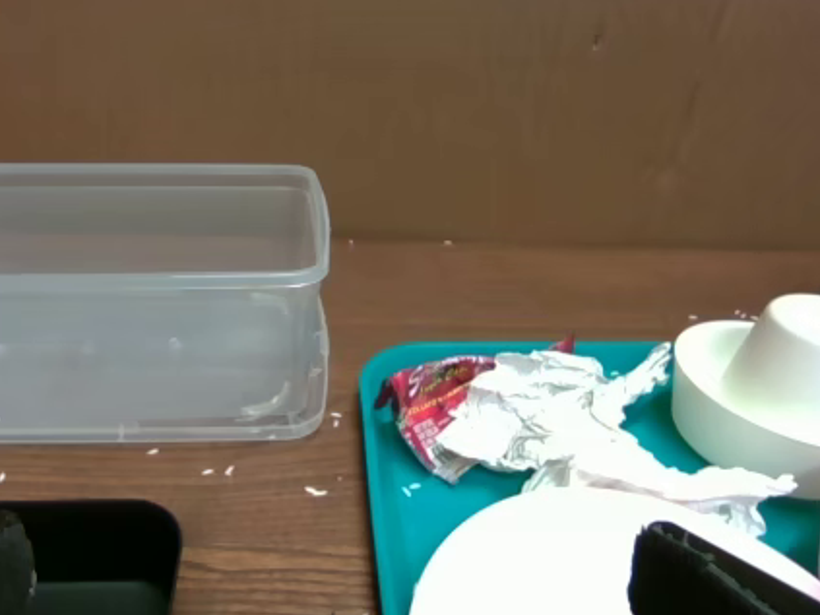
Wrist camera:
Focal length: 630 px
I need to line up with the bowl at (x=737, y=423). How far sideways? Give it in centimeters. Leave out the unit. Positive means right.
19.9
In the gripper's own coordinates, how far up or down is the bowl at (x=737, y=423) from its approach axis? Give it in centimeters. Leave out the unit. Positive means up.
-10.7
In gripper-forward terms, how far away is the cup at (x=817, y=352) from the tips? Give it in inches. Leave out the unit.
7.7
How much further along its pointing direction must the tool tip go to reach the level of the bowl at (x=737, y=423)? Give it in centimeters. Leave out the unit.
18.5
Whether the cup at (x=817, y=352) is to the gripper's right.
yes
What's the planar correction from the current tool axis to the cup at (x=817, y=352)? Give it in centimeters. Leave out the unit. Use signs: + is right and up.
(23.4, -7.3)
